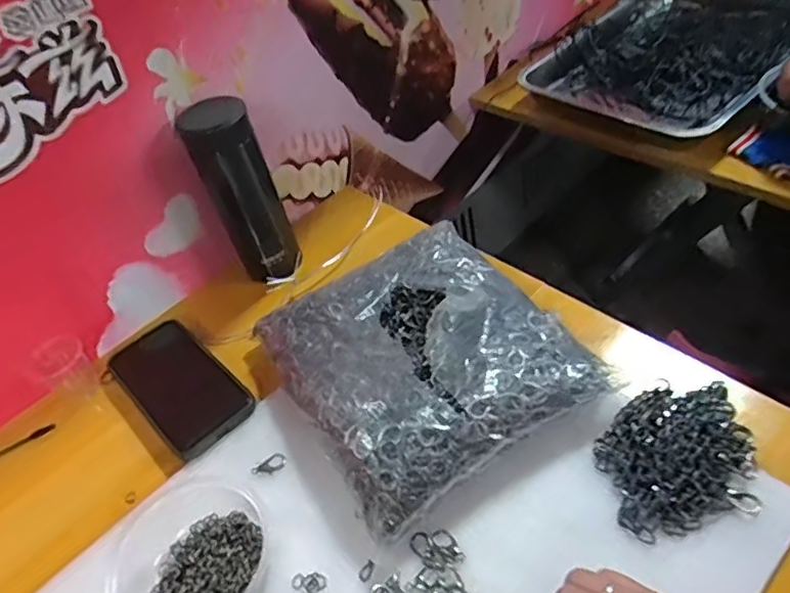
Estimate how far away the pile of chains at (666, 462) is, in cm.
46.1
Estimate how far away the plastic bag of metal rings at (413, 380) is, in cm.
52.7
